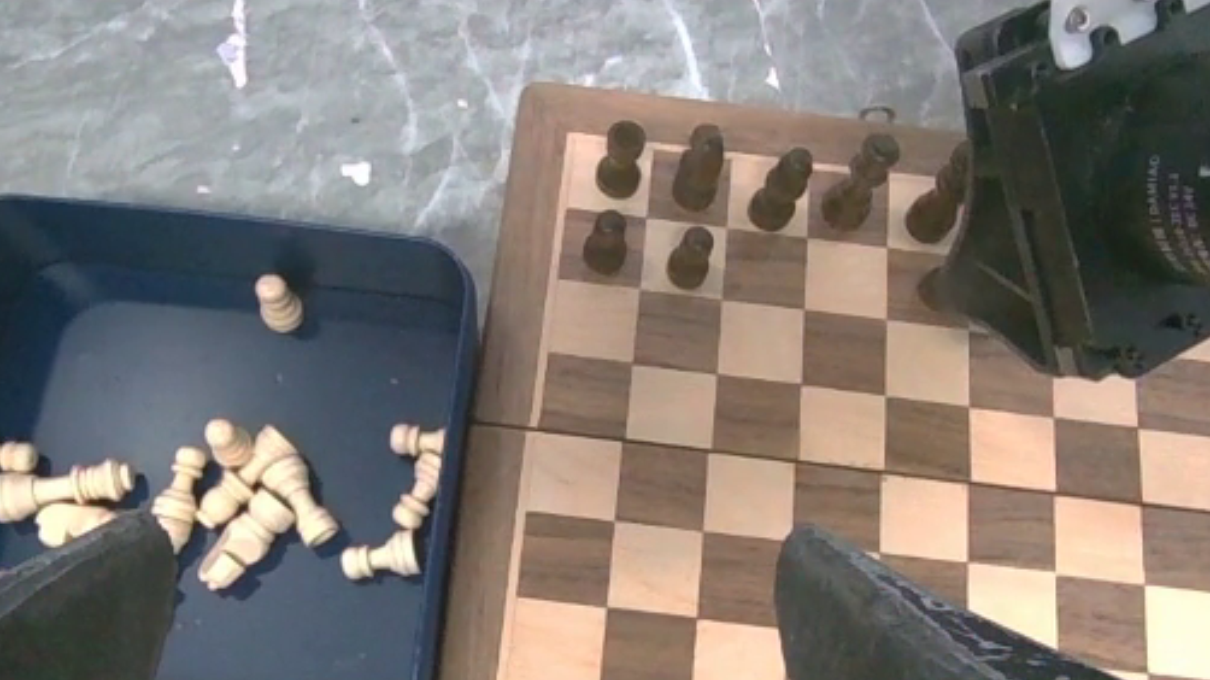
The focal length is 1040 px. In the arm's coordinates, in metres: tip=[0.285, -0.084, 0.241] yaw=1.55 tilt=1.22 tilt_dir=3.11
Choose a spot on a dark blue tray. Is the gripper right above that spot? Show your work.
Dark blue tray: pixel (92, 341)
Going straight down, the gripper lands at: (481, 671)
Offset right in the picture ≈ -0.154 m
Offset up in the picture ≈ 0.125 m
Picture right, in the arm's axes = (cos(yaw), sin(yaw)) = (cos(1.55), sin(1.55)) = (0.021, 1.000)
Picture up, in the arm's axes = (-sin(yaw), cos(yaw)) = (-1.000, 0.021)
Move = offset right × picture right + offset up × picture up = -0.154 × (0.021, 1.000) + 0.125 × (-1.000, 0.021) = (-0.128, -0.151) m
New position = tip + move = (0.285, -0.084) + (-0.128, -0.151) = (0.157, -0.235) m
Distance to move = √((-0.128)² + (-0.151)²) = 0.198 m
Lined up (within 0.02 m)? 0.198 ≥ 0.02, so no
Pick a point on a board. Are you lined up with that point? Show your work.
Board: pixel (767, 401)
Going straight down, the gripper lands at: (481, 671)
Offset right in the picture ≈ 0.101 m
Offset up in the picture ≈ 0.095 m
Picture right, in the arm's axes = (cos(yaw), sin(yaw)) = (cos(1.55), sin(1.55)) = (0.021, 1.000)
Picture up, in the arm's axes = (-sin(yaw), cos(yaw)) = (-1.000, 0.021)
Move = offset right × picture right + offset up × picture up = 0.101 × (0.021, 1.000) + 0.095 × (-1.000, 0.021) = (-0.093, 0.103) m
New position = tip + move = (0.285, -0.084) + (-0.093, 0.103) = (0.192, 0.019) m
Distance to move = √((-0.093)² + 0.103²) = 0.139 m
Lined up (within 0.02 m)? 0.139 ≥ 0.02, so no
